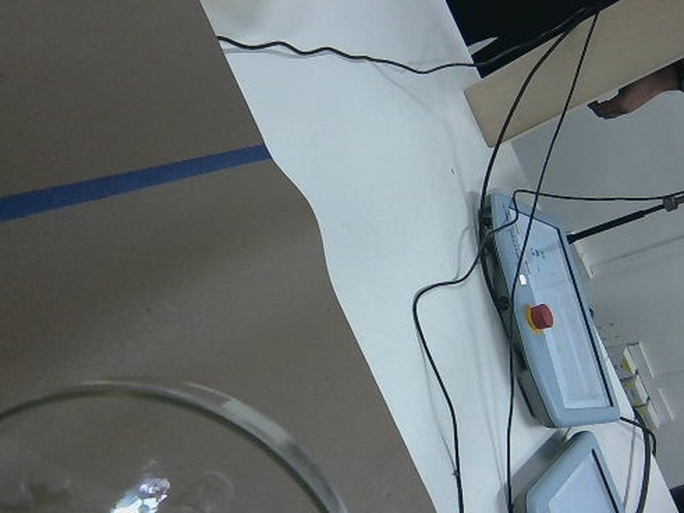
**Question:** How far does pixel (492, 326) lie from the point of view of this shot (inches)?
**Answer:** Its depth is about 30.1 inches.

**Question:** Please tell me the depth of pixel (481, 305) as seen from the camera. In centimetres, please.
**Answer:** That's 76.1 centimetres.

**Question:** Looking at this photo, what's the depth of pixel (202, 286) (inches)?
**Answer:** It's roughly 12.6 inches from the lens.

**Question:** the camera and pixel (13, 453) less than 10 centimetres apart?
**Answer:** no

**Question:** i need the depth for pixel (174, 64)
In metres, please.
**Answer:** Approximately 0.360 metres.

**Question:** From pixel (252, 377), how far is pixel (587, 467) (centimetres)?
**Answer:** Somewhere around 57.1 centimetres.

